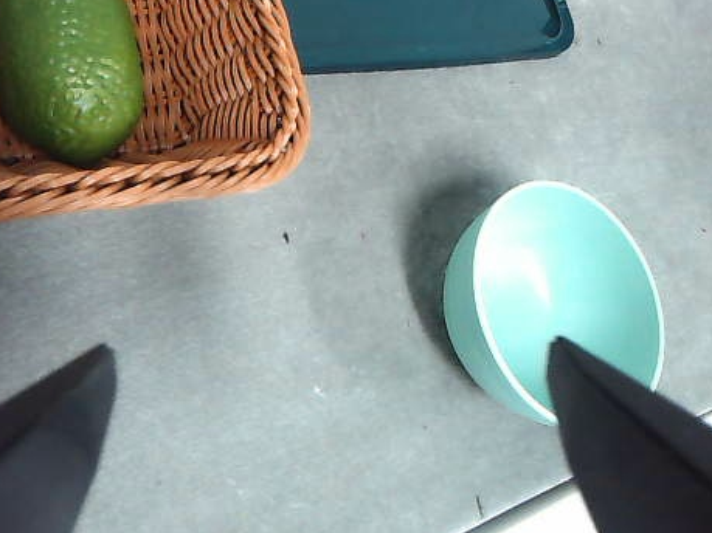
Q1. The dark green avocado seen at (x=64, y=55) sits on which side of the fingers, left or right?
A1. left

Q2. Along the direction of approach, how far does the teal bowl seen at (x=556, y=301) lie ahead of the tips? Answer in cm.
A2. 25.7 cm

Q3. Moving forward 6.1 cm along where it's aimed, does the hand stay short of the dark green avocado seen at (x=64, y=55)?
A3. yep

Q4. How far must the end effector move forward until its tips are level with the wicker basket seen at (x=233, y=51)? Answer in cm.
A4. 20.3 cm

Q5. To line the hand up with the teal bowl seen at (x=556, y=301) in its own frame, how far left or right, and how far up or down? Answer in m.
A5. 0.128 m to the right; 0.133 m down

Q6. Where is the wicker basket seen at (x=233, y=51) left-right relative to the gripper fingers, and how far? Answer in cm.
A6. 4.5 cm to the left

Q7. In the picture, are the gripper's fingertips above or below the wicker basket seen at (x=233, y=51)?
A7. below

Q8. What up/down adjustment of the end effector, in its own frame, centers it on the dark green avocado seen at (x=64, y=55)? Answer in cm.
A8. 2.9 cm up

